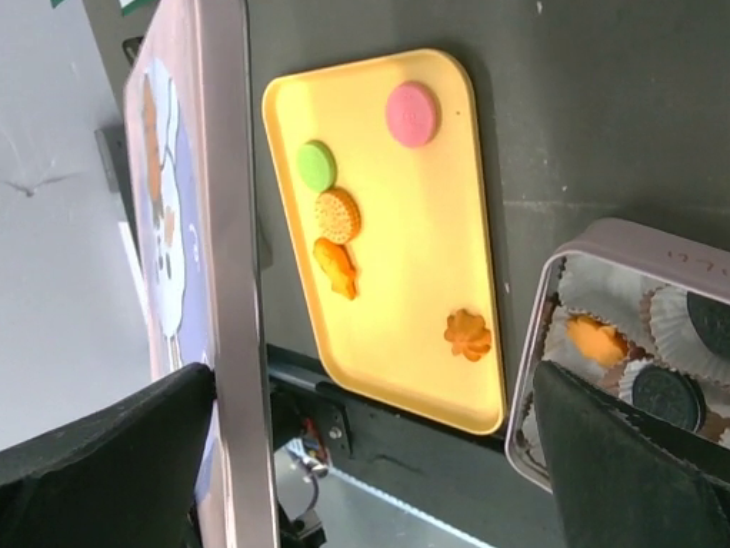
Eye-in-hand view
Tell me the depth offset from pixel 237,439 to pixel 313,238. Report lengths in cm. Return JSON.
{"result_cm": 40.2}
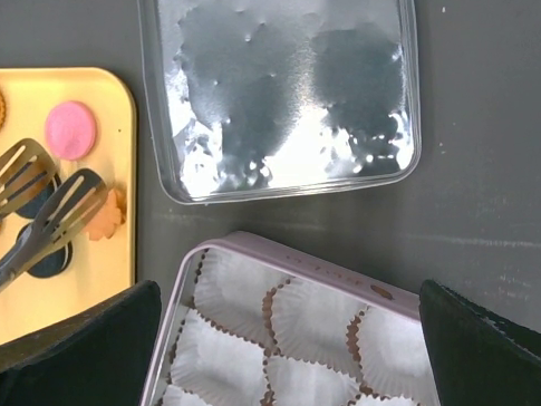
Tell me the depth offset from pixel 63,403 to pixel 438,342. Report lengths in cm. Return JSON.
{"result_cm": 3.7}
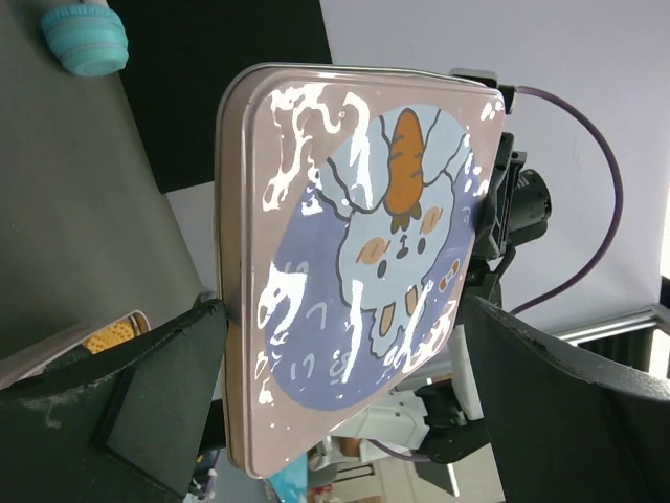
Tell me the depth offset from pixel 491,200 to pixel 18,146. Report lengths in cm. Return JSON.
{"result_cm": 9.8}
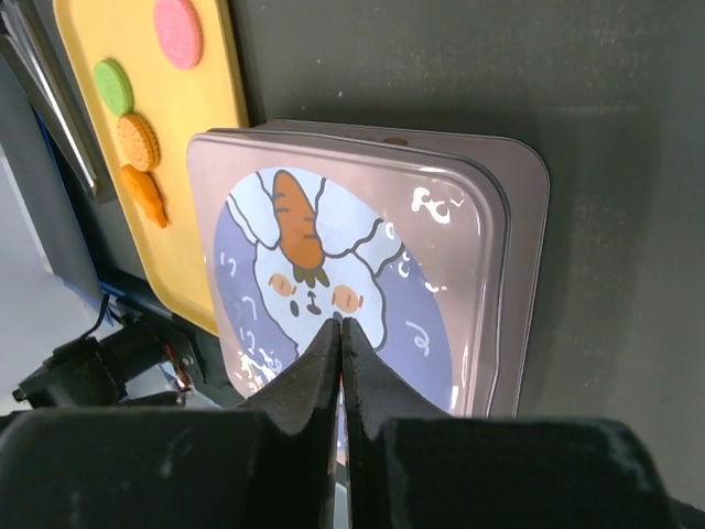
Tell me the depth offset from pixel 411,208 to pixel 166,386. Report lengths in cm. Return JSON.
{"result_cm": 46.7}
